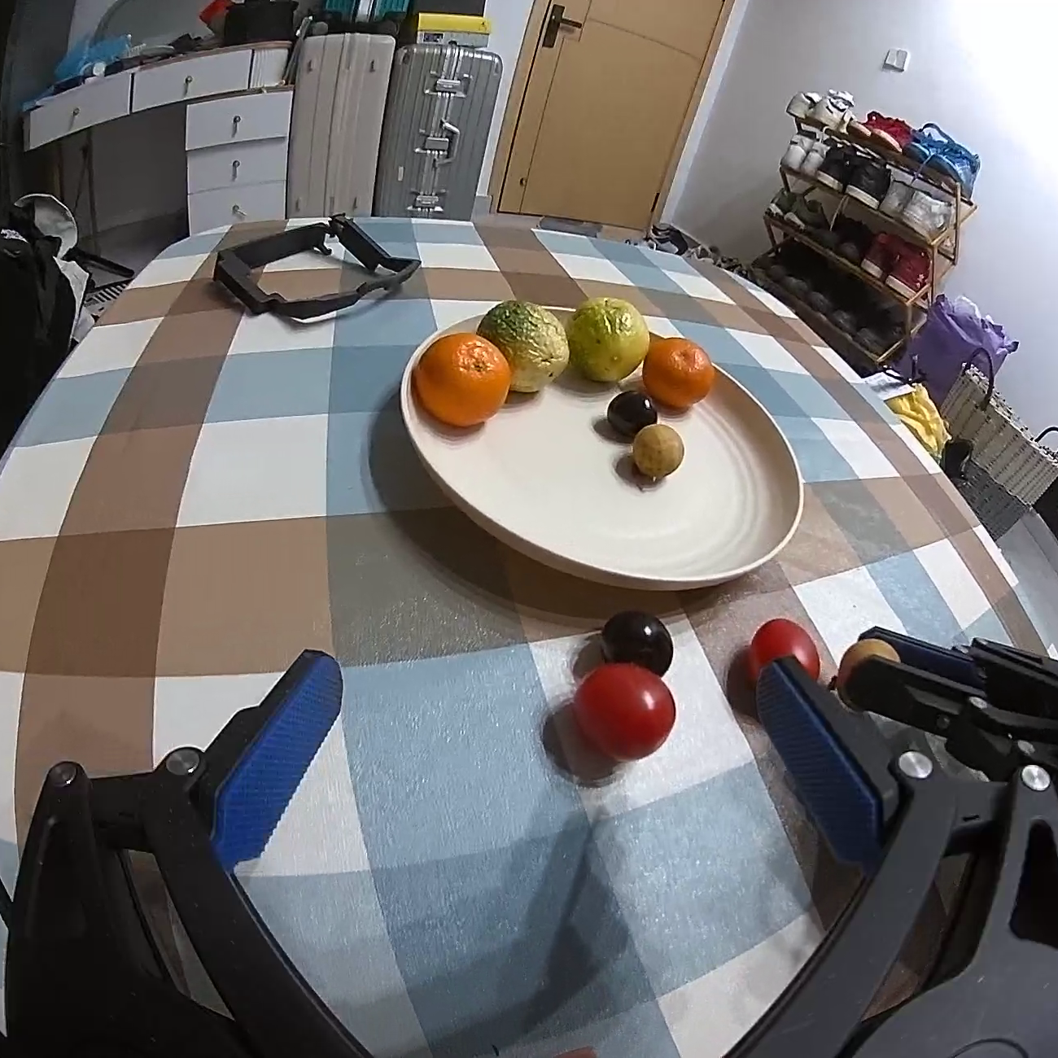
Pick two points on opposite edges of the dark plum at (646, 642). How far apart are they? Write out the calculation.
Actual size ~ 2.5 cm
Endpoints: (600, 631), (673, 649)
Apparent size = sqrt((673 - 600)**2 + (649 - 631)**2) = 75 px
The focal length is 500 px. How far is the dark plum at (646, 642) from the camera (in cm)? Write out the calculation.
Depth = focal length * actual size / apparent size = 500 * 2.5 / 75 = 16.7 cm
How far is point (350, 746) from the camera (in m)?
0.128
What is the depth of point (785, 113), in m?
1.487
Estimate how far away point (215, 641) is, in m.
0.135
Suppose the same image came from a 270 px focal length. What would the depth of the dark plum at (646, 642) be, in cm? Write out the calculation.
Depth = focal length * actual size / apparent size = 270 * 2.5 / 75 = 9.0 cm
